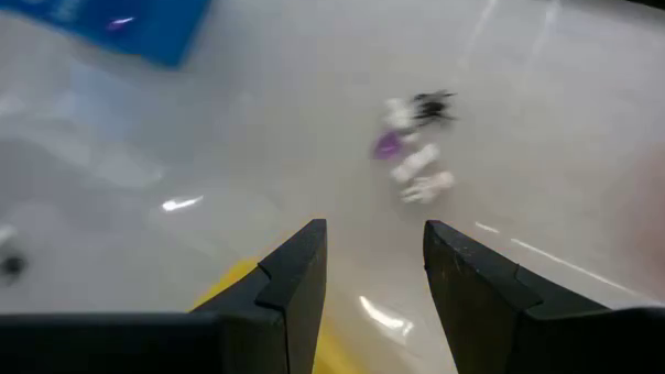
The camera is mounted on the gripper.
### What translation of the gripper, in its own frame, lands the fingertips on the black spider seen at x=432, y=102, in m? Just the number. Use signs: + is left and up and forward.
[-0.048, 0.016, 0.170]

